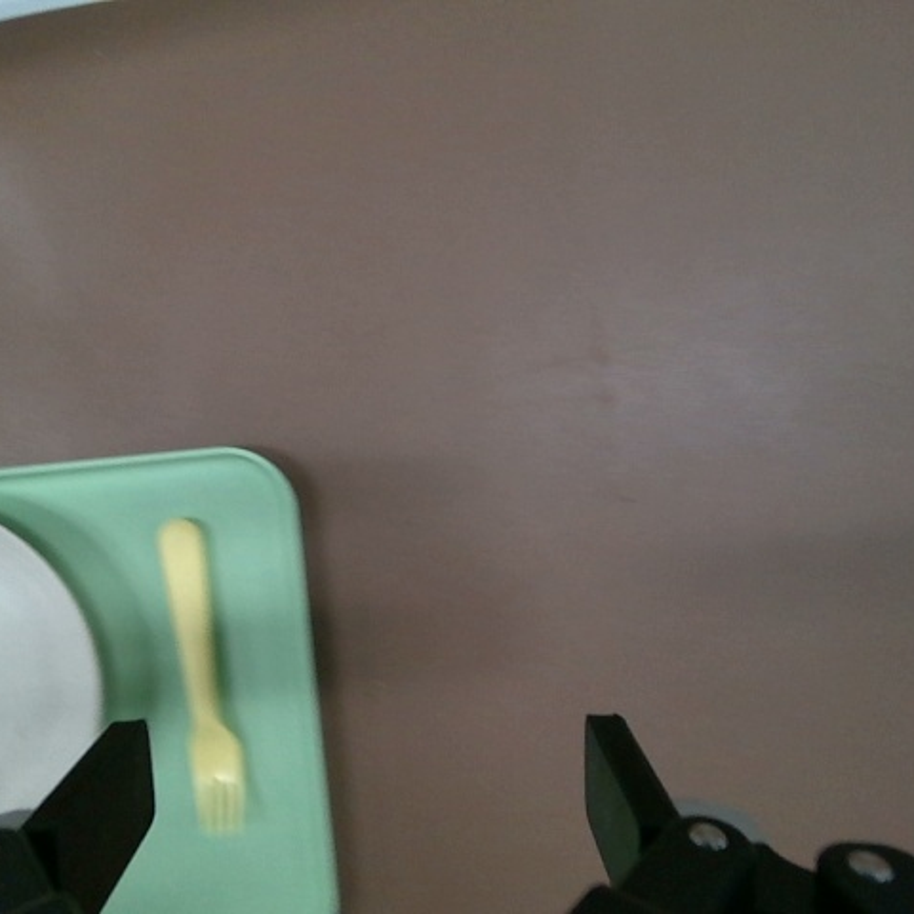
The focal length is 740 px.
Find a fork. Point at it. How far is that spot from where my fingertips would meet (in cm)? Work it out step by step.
Where the fingertips would meet: at (369, 728), depth: about 16.4 cm
Fork: at (202, 669), depth: about 37.4 cm
Forward = object depth - fingertip depth = 37.4 - 16.4 = 21.0 cm
Right of the fingertips: about -9.9 cm
Down from the fingertips: about 4.7 cm
Distance = sqrt(forward^2 + right^2 + down^2) = sqrt(21.0^2 + (-9.9)^2 + 4.7^2) = 23.7 cm
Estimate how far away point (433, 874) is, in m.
0.375
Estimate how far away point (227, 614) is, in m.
0.375
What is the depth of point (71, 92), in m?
0.376
